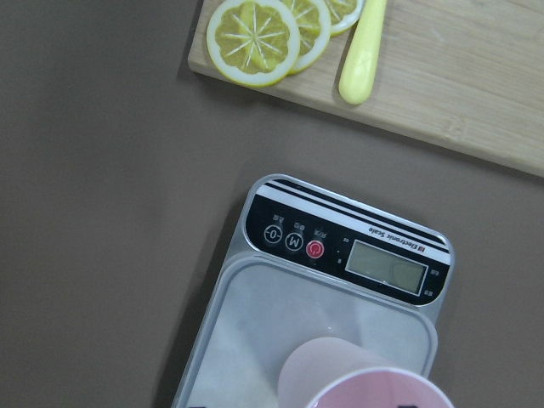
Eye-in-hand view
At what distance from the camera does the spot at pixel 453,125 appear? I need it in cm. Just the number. 27.4
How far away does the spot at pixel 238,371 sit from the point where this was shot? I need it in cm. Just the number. 23.2
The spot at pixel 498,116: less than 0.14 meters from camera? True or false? false
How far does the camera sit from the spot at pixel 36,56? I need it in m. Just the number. 0.257
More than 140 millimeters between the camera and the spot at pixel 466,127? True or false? true
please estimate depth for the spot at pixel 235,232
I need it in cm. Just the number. 24.9
